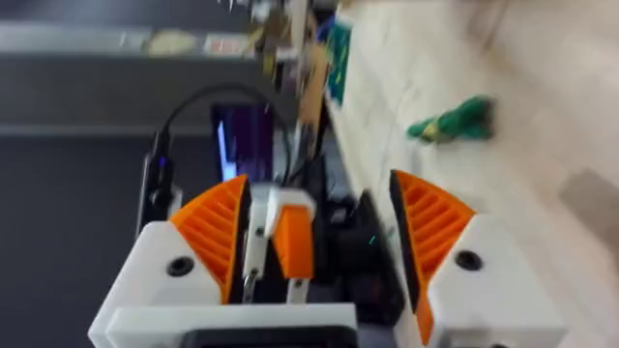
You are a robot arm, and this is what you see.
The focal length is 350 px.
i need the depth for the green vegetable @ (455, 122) about 11.2 in
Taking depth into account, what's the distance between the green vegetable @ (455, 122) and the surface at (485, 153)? about 1.4 in
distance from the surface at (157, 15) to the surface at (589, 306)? about 109.5 in
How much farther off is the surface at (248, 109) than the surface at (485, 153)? about 73.6 in
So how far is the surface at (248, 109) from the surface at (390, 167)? about 70.0 in
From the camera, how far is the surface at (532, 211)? about 9.4 in
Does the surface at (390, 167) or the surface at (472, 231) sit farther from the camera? the surface at (390, 167)
